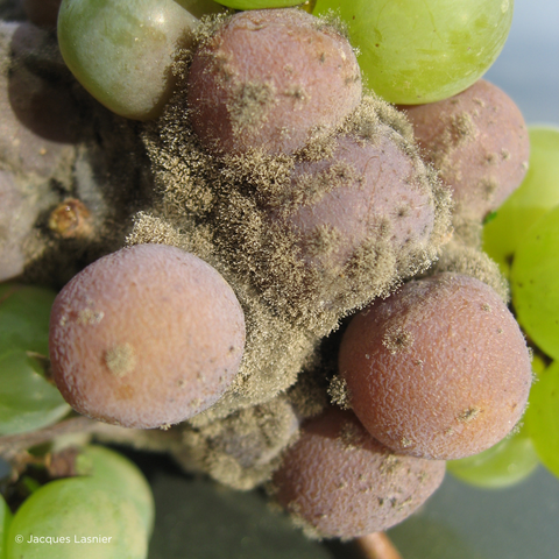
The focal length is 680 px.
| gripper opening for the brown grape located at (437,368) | 15 mm |
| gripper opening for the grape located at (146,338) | 13 mm |
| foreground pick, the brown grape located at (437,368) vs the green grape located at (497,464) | the brown grape |
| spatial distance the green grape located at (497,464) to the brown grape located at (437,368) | 31 mm |
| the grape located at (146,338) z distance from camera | 45 mm |
